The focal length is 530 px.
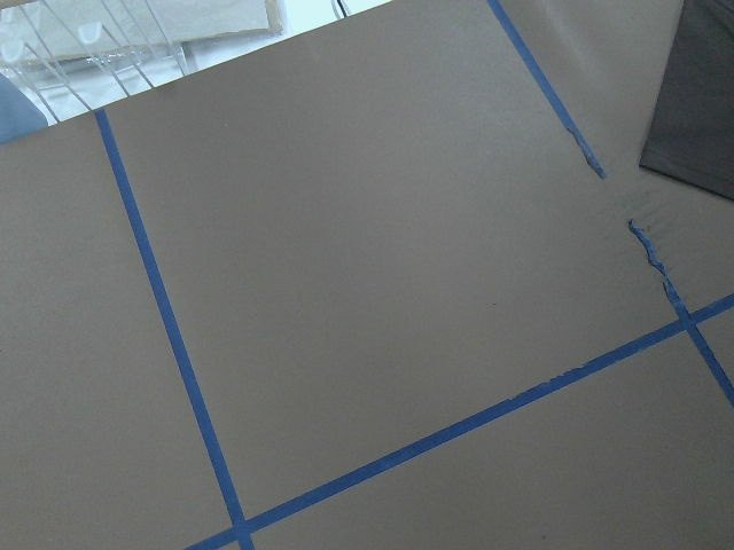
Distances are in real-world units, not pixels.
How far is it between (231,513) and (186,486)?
0.136 feet

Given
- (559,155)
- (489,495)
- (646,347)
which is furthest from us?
(559,155)

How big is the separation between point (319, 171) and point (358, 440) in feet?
0.790

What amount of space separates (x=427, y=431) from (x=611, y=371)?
0.530ft

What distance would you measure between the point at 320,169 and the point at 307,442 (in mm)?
242

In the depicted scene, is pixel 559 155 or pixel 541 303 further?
pixel 559 155

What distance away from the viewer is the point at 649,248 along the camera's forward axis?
1.546 ft

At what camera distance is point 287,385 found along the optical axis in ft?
1.442

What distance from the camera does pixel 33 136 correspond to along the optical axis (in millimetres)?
501

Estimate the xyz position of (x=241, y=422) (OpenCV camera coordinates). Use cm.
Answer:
(-10.2, 11.7, 43.2)

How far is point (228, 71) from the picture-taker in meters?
0.521

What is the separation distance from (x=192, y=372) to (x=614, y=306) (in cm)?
36.1

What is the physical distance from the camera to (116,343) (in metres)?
0.449

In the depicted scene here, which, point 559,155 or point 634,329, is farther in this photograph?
point 559,155

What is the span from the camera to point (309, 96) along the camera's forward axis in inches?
20.21

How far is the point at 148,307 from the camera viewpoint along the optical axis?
45.7 centimetres

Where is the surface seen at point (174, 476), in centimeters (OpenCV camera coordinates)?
(-15.2, 15.6, 42.0)

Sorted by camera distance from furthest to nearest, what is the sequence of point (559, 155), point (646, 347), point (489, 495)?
point (559, 155) > point (646, 347) > point (489, 495)

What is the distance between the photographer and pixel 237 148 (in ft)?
1.635

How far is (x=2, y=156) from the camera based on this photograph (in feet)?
1.626

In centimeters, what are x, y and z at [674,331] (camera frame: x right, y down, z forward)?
(26.0, 4.5, 45.1)

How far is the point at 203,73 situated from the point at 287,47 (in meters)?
0.086

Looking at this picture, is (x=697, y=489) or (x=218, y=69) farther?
(x=218, y=69)
